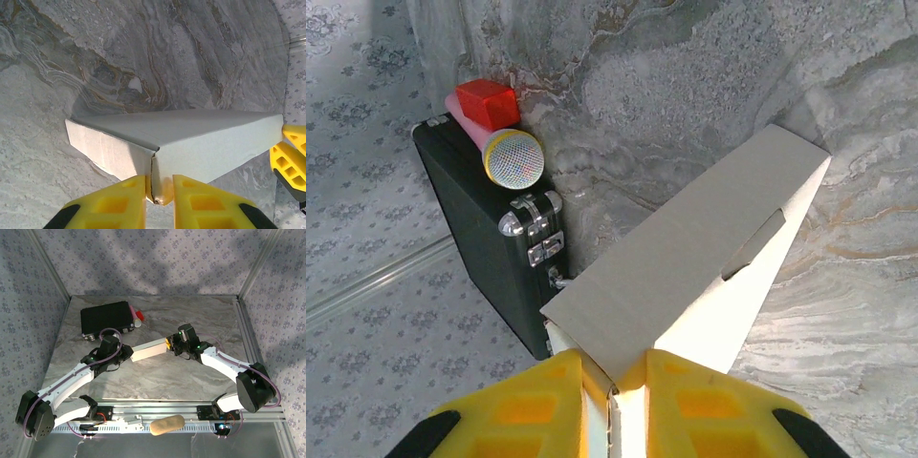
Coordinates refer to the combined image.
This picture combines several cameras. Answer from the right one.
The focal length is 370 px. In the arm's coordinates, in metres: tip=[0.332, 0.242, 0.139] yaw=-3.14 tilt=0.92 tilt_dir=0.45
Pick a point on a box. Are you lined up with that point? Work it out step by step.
Box: at (689, 258)
Going straight down, the gripper lands at: (706, 294)
Error right in the picture: about -0.009 m
Error up in the picture: about 0.007 m
Picture right, in the arm's axes = (cos(yaw), sin(yaw)) = (cos(-3.14), sin(-3.14)) = (-1.000, -0.002)
Picture up, in the arm's axes = (-sin(yaw), cos(yaw)) = (0.002, -1.000)
Move = error right * picture right + error up * picture up = -0.009 * (-1.000, -0.002) + 0.007 * (0.002, -1.000) = (0.009, -0.007) m
Target = tip + move = (0.332, 0.242) + (0.009, -0.007) = (0.341, 0.235) m
Distance to move = sqrt(0.009^2 + (-0.007)^2) = 0.011 m
Lined up (within 0.02 m)? 0.011 < 0.02, so yes
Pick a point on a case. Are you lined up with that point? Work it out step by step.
Case: at (488, 248)
Going straight down, the gripper lands at: (706, 294)
Error right in the picture: about -0.259 m
Error up in the picture: about -0.204 m (measured in the arm's xy plane; from this camera angle, the point appears above the landing spot)
Picture right, in the arm's axes = (cos(yaw), sin(yaw)) = (cos(-3.14), sin(-3.14)) = (-1.000, -0.002)
Picture up, in the arm's axes = (-sin(yaw), cos(yaw)) = (0.002, -1.000)
Move = error right * picture right + error up * picture up = -0.259 * (-1.000, -0.002) + (-0.204) * (0.002, -1.000) = (0.259, 0.205) m
Target = tip + move = (0.332, 0.242) + (0.259, 0.205) = (0.591, 0.447) m
Distance to move = sqrt(0.259^2 + 0.205^2) = 0.330 m
Lined up (within 0.02 m)? 0.330 >= 0.02, so no
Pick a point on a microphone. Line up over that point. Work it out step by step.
Microphone: at (502, 148)
Going straight down, the gripper lands at: (706, 294)
Error right in the picture: about -0.233 m
Error up in the picture: about -0.081 m (measured in the arm's xy plane; from this camera angle, the point appears above the landing spot)
Picture right, in the arm's axes = (cos(yaw), sin(yaw)) = (cos(-3.14), sin(-3.14)) = (-1.000, -0.002)
Picture up, in the arm's axes = (-sin(yaw), cos(yaw)) = (0.002, -1.000)
Move = error right * picture right + error up * picture up = -0.233 * (-1.000, -0.002) + (-0.081) * (0.002, -1.000) = (0.233, 0.081) m
Target = tip + move = (0.332, 0.242) + (0.233, 0.081) = (0.565, 0.323) m
Distance to move = sqrt(0.233^2 + 0.081^2) = 0.247 m
Lined up before the move (within 0.02 m)? 0.247 >= 0.02, so no
